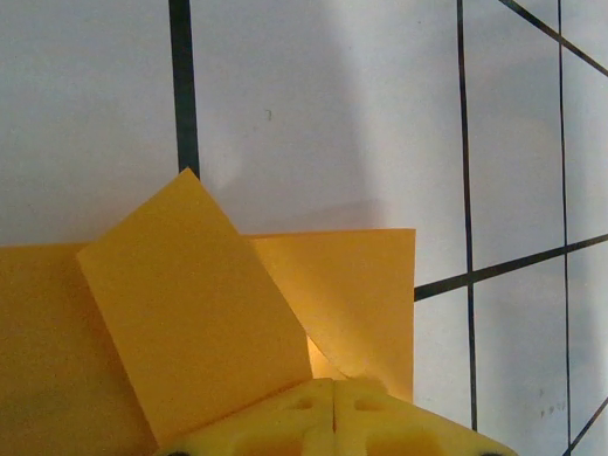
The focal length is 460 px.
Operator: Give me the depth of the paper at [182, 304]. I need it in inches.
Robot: 2.7
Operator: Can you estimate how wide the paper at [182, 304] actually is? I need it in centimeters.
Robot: 2.5
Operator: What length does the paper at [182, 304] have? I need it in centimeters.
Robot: 3.7
